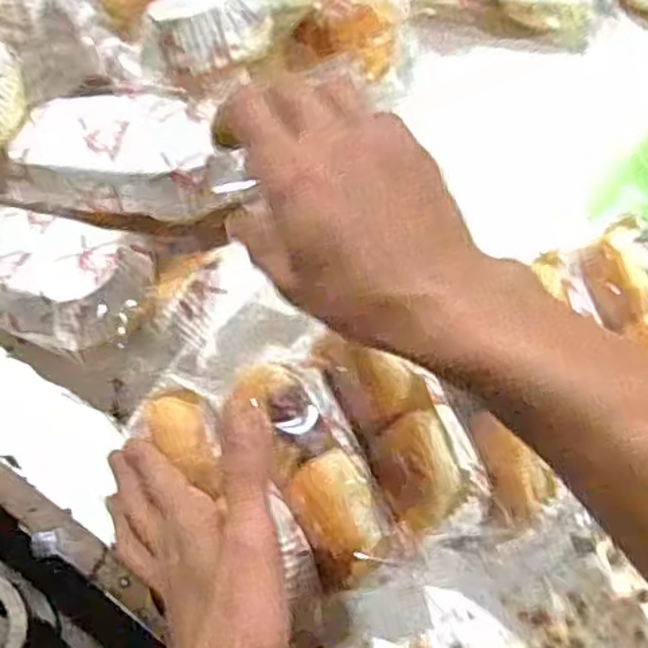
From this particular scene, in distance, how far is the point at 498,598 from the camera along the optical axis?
439 mm

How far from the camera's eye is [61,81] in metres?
0.543

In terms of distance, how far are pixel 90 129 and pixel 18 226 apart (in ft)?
0.230

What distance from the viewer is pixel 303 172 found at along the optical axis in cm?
32.0

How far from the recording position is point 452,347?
0.965ft

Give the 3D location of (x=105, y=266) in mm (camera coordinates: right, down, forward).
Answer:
(-118, -29, 416)

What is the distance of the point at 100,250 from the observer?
423 millimetres

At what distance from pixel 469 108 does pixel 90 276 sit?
30.7 centimetres

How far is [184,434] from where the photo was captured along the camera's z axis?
15.53 inches

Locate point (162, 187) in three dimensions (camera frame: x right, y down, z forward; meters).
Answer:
(-0.092, -0.074, 0.443)

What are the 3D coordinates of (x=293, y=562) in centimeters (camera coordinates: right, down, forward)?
(-1.7, 12.3, 39.1)

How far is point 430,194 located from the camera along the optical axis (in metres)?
0.329

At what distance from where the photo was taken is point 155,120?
44.9cm

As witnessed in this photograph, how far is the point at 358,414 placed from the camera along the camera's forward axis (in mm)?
431
